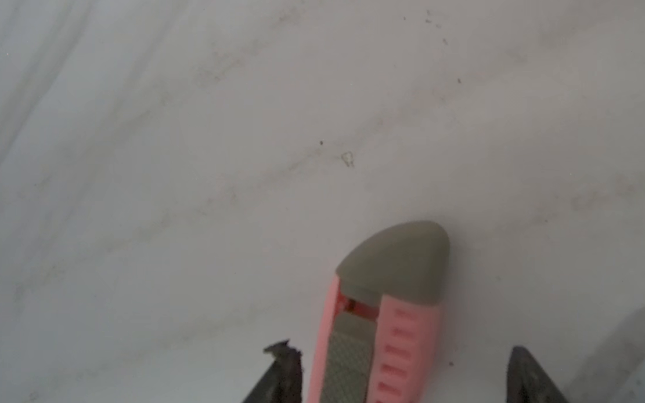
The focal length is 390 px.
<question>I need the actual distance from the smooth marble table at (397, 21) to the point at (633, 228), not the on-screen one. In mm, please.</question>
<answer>87</answer>
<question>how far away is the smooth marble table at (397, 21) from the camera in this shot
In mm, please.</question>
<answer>116</answer>
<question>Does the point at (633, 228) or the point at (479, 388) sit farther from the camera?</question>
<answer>point at (479, 388)</answer>
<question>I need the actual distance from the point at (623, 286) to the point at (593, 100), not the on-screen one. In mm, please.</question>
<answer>46</answer>
